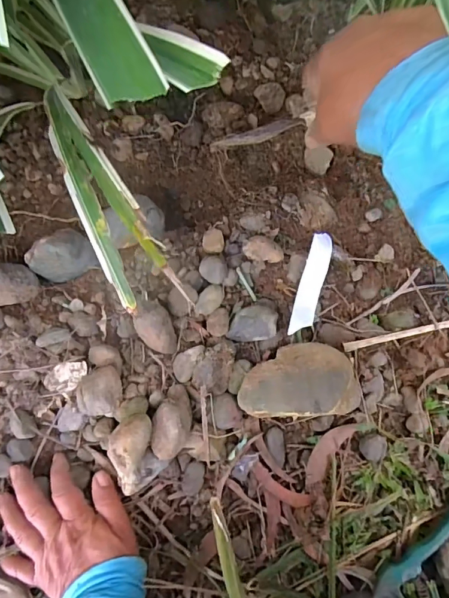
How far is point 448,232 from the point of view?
0.25 meters

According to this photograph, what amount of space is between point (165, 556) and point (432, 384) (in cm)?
32.8

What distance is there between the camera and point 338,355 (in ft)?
1.39

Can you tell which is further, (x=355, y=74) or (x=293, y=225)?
(x=293, y=225)

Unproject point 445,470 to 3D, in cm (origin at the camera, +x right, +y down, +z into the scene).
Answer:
(22.5, 17.5, 43.5)

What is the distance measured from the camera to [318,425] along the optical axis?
45.5 cm

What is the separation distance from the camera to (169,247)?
1.603 ft

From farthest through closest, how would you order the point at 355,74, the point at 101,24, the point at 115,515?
the point at 115,515 → the point at 355,74 → the point at 101,24

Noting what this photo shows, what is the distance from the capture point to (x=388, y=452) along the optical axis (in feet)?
1.45

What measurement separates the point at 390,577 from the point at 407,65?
432 millimetres

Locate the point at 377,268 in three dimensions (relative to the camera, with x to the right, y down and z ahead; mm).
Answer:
(171, -34, 476)

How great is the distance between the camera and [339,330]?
1.509ft

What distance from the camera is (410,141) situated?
238 mm

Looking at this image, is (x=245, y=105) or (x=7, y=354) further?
(x=245, y=105)

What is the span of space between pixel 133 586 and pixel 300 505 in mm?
173

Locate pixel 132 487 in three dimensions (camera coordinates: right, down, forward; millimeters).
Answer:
(-88, 179, 405)

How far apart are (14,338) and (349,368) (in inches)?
13.75

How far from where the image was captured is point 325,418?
0.45 m

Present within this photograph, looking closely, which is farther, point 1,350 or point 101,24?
point 1,350

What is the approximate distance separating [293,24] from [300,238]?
27.0cm

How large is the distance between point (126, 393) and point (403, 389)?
11.57 inches

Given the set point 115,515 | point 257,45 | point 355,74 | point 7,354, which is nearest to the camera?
point 355,74

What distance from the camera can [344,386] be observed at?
1.354 feet
